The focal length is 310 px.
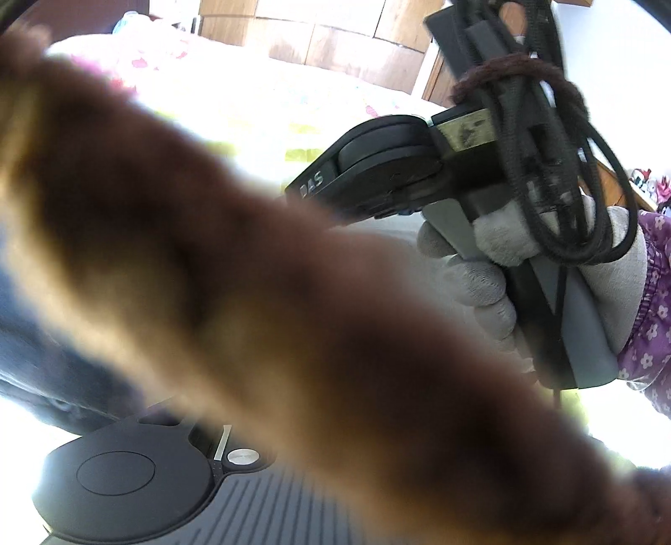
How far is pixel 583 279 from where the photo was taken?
3.88 inches

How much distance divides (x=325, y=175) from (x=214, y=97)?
556 mm

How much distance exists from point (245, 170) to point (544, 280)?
302mm

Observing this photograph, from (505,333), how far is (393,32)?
2351 mm

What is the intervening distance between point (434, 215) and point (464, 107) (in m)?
0.061

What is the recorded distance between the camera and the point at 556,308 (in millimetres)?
109

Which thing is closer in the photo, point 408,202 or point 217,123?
point 408,202

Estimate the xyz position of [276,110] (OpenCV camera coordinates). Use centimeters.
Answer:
(-11.2, -33.8, 51.3)

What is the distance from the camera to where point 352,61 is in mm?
1770

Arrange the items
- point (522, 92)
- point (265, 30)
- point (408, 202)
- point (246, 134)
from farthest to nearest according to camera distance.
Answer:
point (265, 30)
point (246, 134)
point (408, 202)
point (522, 92)

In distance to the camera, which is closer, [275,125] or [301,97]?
[275,125]

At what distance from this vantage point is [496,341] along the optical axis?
0.141 m

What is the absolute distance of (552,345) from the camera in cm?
11.4

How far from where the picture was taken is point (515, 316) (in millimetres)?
131

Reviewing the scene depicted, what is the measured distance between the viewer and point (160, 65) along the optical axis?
1.872 ft

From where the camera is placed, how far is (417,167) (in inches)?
4.21

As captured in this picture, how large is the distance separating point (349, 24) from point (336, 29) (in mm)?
97

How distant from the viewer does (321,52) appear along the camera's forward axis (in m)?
1.704

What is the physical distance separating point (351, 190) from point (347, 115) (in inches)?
22.54

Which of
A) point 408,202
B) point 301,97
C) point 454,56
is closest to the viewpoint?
point 454,56

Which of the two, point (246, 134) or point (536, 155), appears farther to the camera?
point (246, 134)

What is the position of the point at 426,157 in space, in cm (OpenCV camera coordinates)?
(3.2, -4.7, 10.1)

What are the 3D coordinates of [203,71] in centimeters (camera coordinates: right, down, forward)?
(-37.0, -61.2, 65.6)
